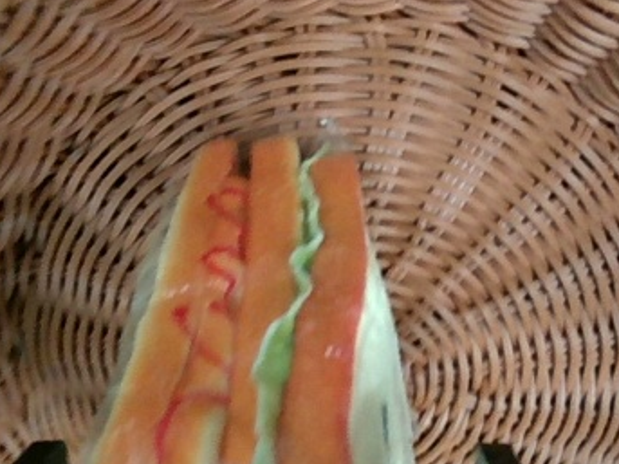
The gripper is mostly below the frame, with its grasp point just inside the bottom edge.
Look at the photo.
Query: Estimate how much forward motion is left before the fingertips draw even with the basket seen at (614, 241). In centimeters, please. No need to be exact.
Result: 5 cm from the fingertips.
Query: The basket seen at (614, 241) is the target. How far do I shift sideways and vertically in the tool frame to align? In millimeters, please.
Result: It's 98 mm to the right and 41 mm up.
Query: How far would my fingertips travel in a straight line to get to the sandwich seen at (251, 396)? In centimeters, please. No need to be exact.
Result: 4 cm, roughly.
